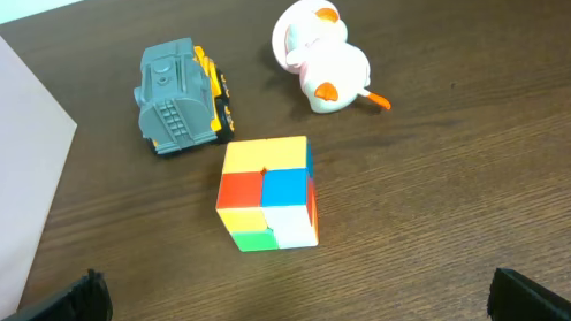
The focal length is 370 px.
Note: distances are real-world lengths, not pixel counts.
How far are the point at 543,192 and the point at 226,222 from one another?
196 millimetres

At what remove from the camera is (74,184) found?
302mm

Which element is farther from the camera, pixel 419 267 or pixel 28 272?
pixel 28 272

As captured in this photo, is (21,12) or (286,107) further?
(21,12)

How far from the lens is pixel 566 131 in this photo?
0.255 m

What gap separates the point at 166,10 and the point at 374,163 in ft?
1.163

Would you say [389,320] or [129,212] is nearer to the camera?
[389,320]

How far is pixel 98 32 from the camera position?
465mm

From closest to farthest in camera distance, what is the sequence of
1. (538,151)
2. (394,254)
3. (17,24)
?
(394,254)
(538,151)
(17,24)

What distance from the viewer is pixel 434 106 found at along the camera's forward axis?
29.1cm

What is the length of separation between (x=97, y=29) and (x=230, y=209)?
390mm

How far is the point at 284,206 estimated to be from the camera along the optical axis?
197 millimetres

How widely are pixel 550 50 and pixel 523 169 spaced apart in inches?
5.46

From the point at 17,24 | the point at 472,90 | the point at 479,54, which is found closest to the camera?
the point at 472,90

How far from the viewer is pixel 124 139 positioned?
12.88 inches

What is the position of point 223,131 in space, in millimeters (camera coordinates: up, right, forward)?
(22, -48, 290)

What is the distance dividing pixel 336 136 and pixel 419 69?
10.3 cm

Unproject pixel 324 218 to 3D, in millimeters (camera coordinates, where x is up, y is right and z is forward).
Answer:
(-38, 25, 245)

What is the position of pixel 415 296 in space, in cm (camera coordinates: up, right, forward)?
(-7.5, 7.1, 20.4)

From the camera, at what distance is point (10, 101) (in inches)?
10.26

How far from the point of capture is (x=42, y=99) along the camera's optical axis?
0.983 feet

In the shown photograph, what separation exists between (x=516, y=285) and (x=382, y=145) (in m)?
0.197

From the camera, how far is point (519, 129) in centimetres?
26.3
